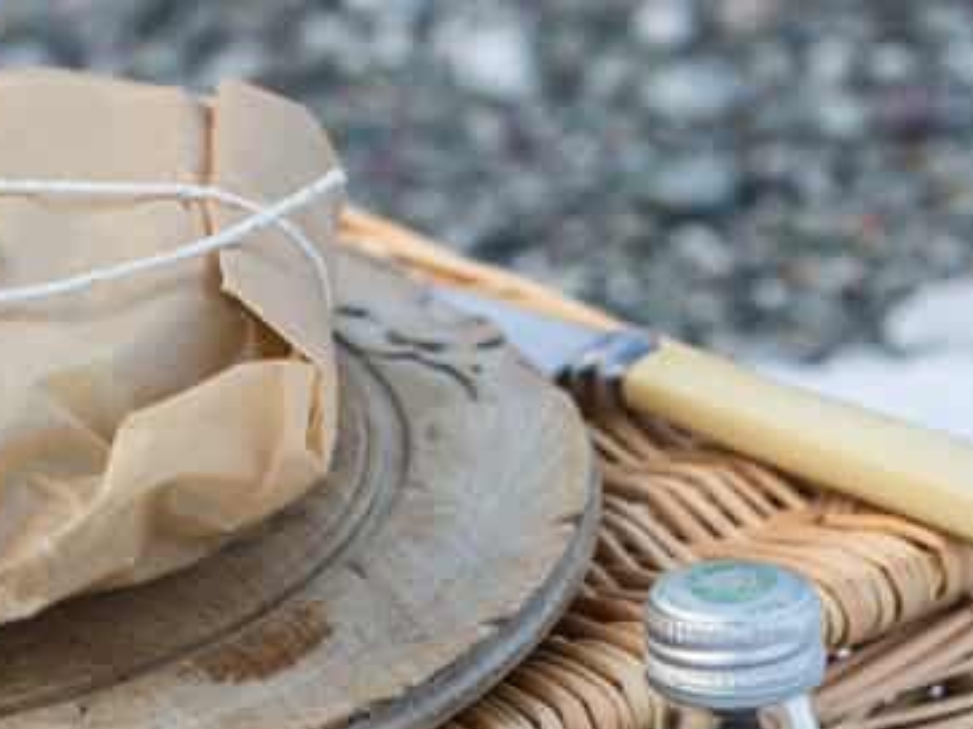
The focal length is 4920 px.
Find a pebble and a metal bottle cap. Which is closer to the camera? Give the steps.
Pebble: at (958, 317), depth ~ 181.2 cm
Metal bottle cap: at (733, 636), depth ~ 76.3 cm
Comparison: 76.3 < 181.2
Closer: metal bottle cap
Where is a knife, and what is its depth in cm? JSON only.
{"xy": [813, 432], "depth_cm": 92.7}
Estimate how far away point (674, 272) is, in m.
1.902
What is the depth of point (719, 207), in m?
1.939
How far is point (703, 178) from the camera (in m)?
1.956
